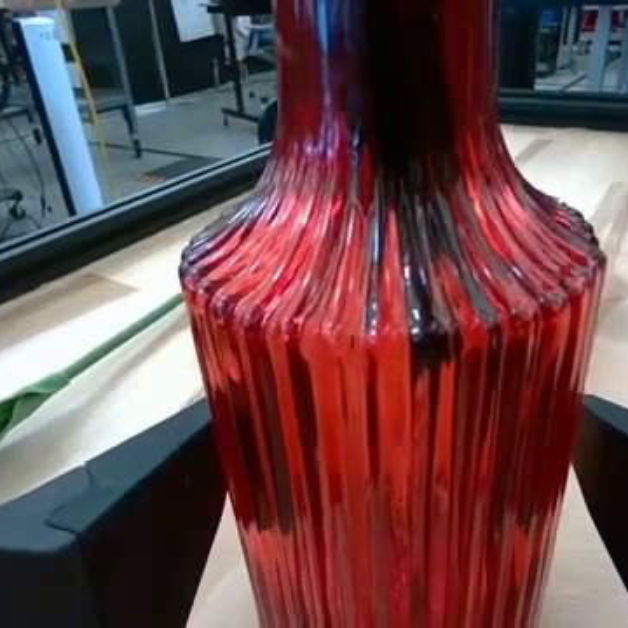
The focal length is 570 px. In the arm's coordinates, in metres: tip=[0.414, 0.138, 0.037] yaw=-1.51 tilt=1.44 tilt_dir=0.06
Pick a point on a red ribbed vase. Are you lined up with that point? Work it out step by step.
Red ribbed vase: pixel (391, 349)
Going straight down, the gripper lands at: (402, 577)
Gap right in the image ≈ -0.005 m
Gap up in the image ≈ -0.037 m (as if seen from straight overhead; perspective puts the point's pixel above the landing spot)
Image right, in the arm's axes = (cos(yaw), sin(yaw)) = (cos(-1.51), sin(-1.51)) = (0.061, -0.998)
Image up, in the arm's axes = (-sin(yaw), cos(yaw)) = (0.998, 0.061)
Move = gap right × image right + gap up × image up = -0.005 × (0.061, -0.998) + (-0.037) × (0.998, 0.061) = (-0.037, 0.003) m
Target = tip + move = (0.414, 0.138) + (-0.037, 0.003) = (0.377, 0.141) m
Distance to move = √((-0.037)² + 0.003²) = 0.037 m
Lined up (within 0.02 m)? 0.037 ≥ 0.02, so no
